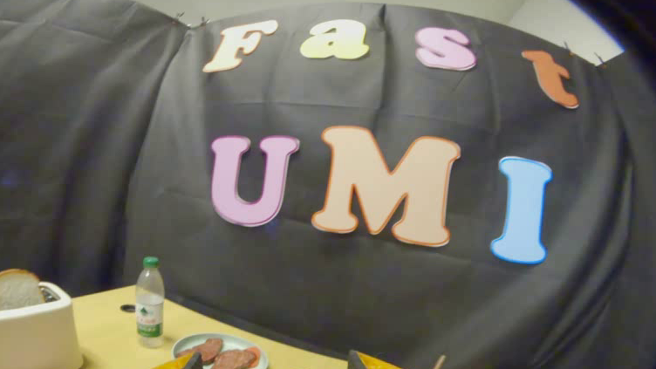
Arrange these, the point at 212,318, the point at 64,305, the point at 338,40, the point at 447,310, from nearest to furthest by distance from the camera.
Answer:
the point at 64,305 < the point at 447,310 < the point at 212,318 < the point at 338,40

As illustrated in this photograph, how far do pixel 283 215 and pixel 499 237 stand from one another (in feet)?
1.851

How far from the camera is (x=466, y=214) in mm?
625

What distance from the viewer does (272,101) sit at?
840 millimetres

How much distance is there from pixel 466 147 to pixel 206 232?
798 millimetres

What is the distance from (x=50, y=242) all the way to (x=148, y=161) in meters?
0.514

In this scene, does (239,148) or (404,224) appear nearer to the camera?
(404,224)

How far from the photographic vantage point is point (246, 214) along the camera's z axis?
78.7 centimetres

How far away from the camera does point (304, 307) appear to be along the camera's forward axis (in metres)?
0.692

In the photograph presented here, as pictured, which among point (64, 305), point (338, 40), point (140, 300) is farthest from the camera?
point (338, 40)

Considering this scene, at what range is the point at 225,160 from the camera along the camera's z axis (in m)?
0.836

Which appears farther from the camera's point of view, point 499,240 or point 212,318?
point 212,318

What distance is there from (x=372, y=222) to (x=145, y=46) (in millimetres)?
1241

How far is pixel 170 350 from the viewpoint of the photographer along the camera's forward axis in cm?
45.8

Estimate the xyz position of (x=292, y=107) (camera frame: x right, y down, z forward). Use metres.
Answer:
(-0.094, -0.263, 0.814)

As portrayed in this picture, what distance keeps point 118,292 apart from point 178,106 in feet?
2.671

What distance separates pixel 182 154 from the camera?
0.907m

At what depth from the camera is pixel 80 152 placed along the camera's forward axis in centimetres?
72.8

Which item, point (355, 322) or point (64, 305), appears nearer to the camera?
point (64, 305)

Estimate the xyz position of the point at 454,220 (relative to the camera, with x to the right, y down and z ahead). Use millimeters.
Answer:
(301, 82, 631)

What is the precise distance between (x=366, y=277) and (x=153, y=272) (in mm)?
497

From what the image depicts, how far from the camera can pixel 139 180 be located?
92.5 cm

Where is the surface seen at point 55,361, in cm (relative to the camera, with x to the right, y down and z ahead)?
(-43.5, 29.6, 20.2)
